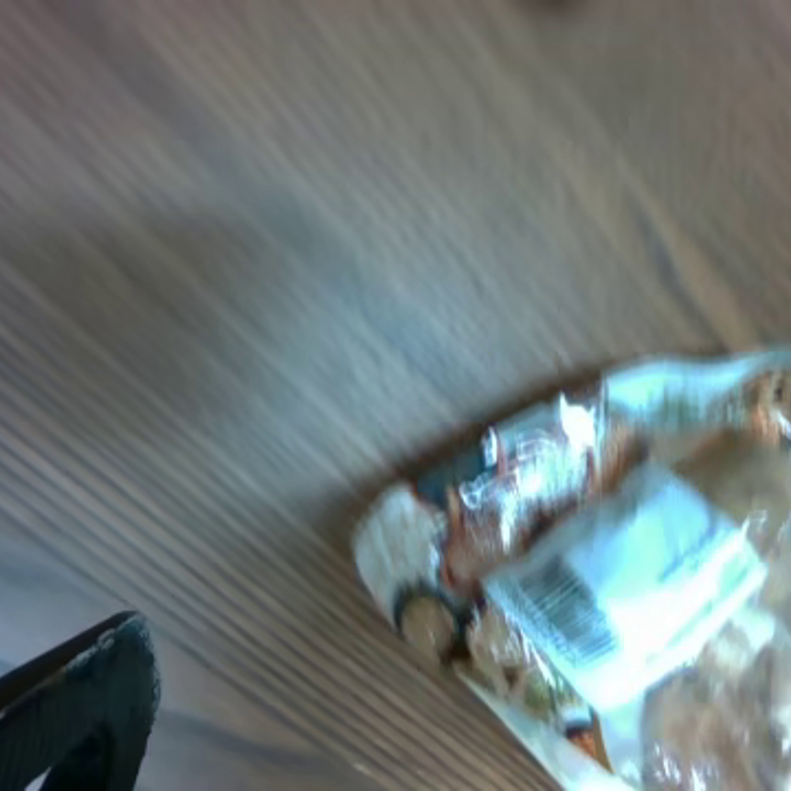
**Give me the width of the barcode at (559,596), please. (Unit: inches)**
0.5 in

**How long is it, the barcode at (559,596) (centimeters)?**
2.2 cm

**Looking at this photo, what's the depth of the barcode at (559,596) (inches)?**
6.1 in

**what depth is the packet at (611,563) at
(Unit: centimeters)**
15.5 cm

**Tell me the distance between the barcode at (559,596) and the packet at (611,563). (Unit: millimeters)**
13 mm

